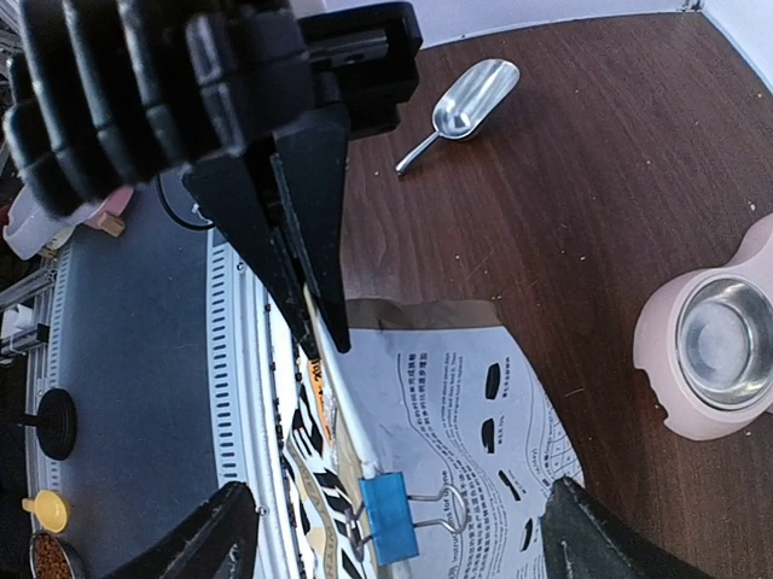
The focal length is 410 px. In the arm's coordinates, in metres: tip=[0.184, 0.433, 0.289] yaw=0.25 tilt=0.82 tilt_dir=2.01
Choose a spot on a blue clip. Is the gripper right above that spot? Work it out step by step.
Blue clip: pixel (384, 495)
Going straight down, the gripper lands at: (405, 501)
Offset right in the image ~ -0.006 m
Offset up in the image ~ 0.002 m
Image right, in the arm's axes = (cos(yaw), sin(yaw)) = (cos(0.25), sin(0.25)) = (0.969, 0.247)
Image up, in the arm's axes = (-sin(yaw), cos(yaw)) = (-0.247, 0.969)
Move = offset right * image right + offset up * image up = -0.006 * (0.969, 0.247) + 0.002 * (-0.247, 0.969) = (-0.006, 0.000) m
Target = tip + move = (0.184, 0.433) + (-0.006, 0.000) = (0.178, 0.433) m
Distance to move = sqrt((-0.006)**2 + 0.000**2) = 0.006 m
Lined up (within 0.02 m)? 0.006 < 0.02, so yes
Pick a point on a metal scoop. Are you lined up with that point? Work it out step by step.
Metal scoop: pixel (465, 105)
Going straight down, the gripper lands at: (405, 501)
Offset right in the image ~ 0.037 m
Offset up in the image ~ 0.354 m
Image right, in the arm's axes = (cos(yaw), sin(yaw)) = (cos(0.25), sin(0.25)) = (0.969, 0.247)
Image up, in the arm's axes = (-sin(yaw), cos(yaw)) = (-0.247, 0.969)
Move = offset right * image right + offset up * image up = 0.037 * (0.969, 0.247) + 0.354 * (-0.247, 0.969) = (-0.052, 0.352) m
Target = tip + move = (0.184, 0.433) + (-0.052, 0.352) = (0.132, 0.785) m
Distance to move = sqrt((-0.052)**2 + 0.352**2) = 0.356 m
Lined up (within 0.02 m)? 0.356 >= 0.02, so no
